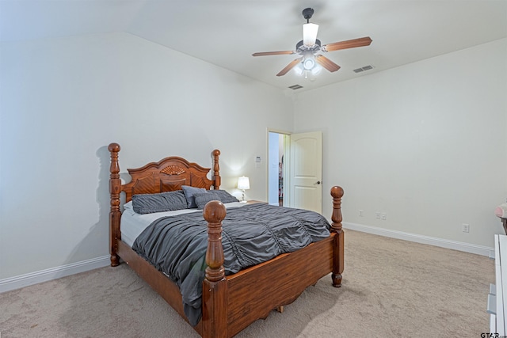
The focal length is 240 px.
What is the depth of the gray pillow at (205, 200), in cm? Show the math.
Edge pixels: (195, 204), (218, 194)
Actual size: about 32.1 cm
Apparent size = sqrt((218 - 195)^2 + (204 - 194)^2) = 25 px
Depth = focal length * actual size / apparent size = 240 * 32.1 / 25 = 308.2 cm
